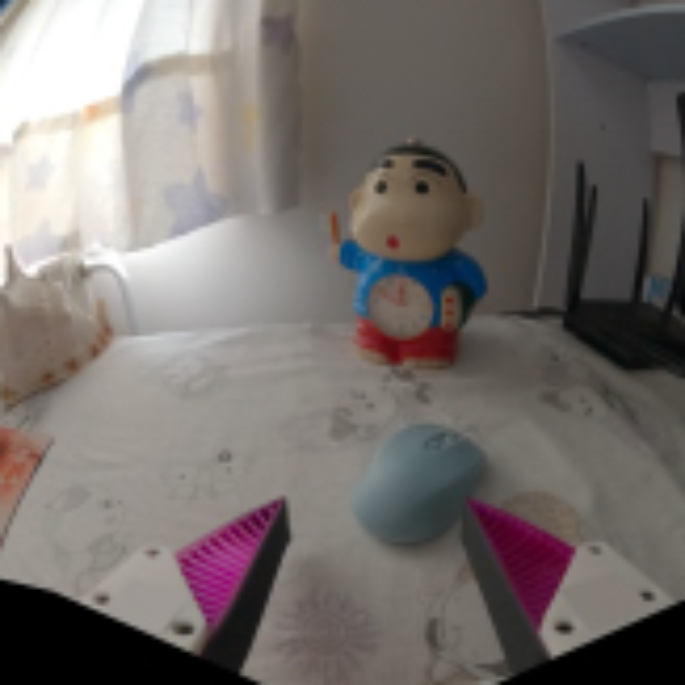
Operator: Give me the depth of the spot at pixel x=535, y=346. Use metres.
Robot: About 0.396m from the camera.
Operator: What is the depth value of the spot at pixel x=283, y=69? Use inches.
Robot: The depth is 17.4in.
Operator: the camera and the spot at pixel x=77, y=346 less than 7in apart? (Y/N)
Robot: N.
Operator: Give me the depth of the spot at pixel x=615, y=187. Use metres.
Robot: About 0.534m.
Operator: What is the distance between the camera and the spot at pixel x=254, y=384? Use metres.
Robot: About 0.350m.
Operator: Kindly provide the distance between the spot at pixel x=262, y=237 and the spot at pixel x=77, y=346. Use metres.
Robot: I get 0.380m.
